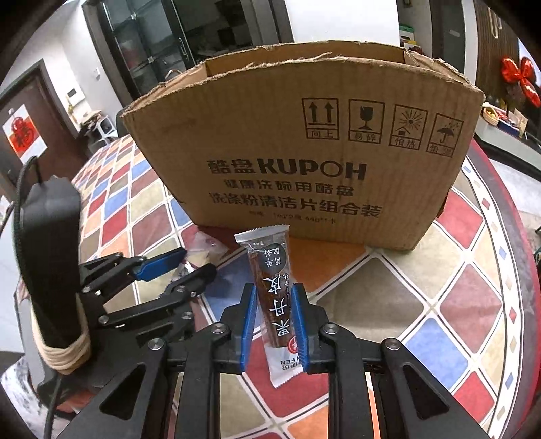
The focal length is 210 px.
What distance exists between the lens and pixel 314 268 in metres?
0.175

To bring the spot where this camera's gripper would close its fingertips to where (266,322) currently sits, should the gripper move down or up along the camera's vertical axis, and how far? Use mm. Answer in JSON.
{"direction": "down", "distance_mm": 18}

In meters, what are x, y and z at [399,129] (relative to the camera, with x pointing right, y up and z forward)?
(0.060, 0.049, 0.077)

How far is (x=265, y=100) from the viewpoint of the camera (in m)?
0.085

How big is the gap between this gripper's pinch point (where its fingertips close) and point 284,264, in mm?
21

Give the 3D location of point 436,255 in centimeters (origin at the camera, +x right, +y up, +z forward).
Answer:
(15.4, -2.2, 15.2)

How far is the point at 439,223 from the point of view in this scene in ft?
0.553

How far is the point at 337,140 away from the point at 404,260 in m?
0.128

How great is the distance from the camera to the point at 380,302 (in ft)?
0.473

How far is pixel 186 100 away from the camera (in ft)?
0.302

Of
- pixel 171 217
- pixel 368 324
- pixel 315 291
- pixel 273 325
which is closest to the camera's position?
pixel 273 325

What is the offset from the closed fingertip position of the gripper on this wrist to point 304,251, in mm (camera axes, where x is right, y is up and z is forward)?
(27, 20, 57)

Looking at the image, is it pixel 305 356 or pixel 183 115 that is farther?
pixel 183 115

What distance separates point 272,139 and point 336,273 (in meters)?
0.118

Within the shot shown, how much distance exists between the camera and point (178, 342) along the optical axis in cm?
7.3

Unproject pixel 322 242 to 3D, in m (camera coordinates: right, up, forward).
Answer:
(0.044, -0.010, 0.187)

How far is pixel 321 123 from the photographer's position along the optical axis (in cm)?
8.9

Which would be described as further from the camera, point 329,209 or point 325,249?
point 325,249

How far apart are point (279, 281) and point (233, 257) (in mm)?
90

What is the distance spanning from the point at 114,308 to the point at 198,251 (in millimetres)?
140

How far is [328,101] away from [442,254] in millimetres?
174

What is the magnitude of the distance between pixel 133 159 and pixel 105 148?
0.543 m

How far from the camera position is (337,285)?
161 millimetres

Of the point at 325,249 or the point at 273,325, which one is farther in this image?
the point at 325,249

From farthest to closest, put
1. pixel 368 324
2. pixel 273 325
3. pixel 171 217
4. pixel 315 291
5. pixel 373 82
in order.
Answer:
pixel 171 217 → pixel 315 291 → pixel 368 324 → pixel 273 325 → pixel 373 82

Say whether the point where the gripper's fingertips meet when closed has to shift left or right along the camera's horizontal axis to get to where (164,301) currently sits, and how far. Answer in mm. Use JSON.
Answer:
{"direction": "left", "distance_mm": 72}

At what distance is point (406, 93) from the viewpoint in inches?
2.38
